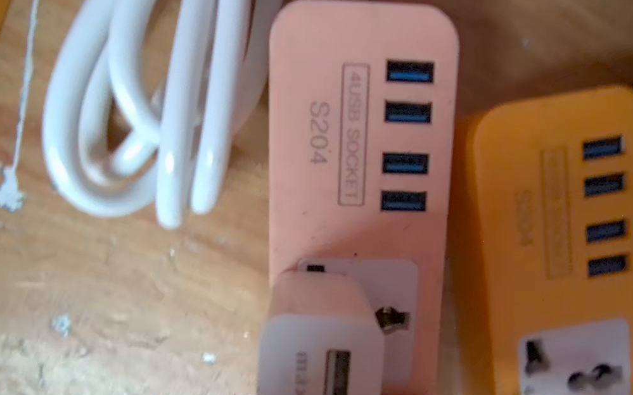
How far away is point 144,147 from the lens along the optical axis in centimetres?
12.3

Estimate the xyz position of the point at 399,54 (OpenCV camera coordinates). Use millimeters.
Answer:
(22, -34, 114)

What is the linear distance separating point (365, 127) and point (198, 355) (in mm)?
94

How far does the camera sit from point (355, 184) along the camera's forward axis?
0.115m

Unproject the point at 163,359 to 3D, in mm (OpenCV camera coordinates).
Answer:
(-54, 54, 148)

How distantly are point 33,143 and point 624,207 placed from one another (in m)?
0.180

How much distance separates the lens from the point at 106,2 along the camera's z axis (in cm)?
10.8

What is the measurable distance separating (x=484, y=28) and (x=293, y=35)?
2.71 inches

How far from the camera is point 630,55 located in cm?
14.4

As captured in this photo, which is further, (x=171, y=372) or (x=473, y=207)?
(x=171, y=372)

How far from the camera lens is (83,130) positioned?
0.378 feet

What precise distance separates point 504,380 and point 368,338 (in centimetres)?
6.3

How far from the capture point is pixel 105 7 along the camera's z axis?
0.354ft

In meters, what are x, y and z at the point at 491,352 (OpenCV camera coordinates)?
(0.052, 0.043, 0.119)

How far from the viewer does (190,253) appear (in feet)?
0.480

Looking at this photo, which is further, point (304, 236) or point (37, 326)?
point (37, 326)

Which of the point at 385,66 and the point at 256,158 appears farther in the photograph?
the point at 256,158

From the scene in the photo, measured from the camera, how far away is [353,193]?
115mm

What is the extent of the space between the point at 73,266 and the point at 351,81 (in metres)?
0.108

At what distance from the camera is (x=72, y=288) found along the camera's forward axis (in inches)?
5.77

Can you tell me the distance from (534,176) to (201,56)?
0.299ft
